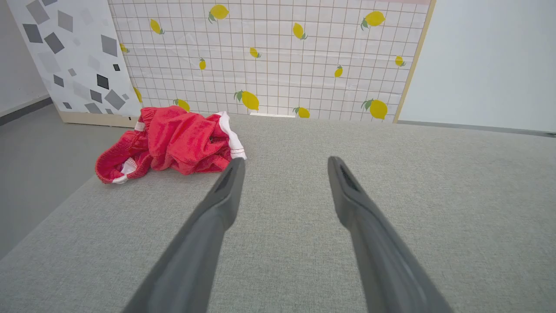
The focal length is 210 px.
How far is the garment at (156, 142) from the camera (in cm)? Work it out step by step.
Actual size ~ 17.6 cm
Edges: (109, 148), (235, 133)
Size in the image = sqrt((235 - 109)**2 + (148 - 133)**2) = 127 px
Distance from the camera = focal length * actual size / size in the image = 210 * 17.6 / 127 = 29.1 cm
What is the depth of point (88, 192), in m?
0.298
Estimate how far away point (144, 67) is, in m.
0.958
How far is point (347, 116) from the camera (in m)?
0.982
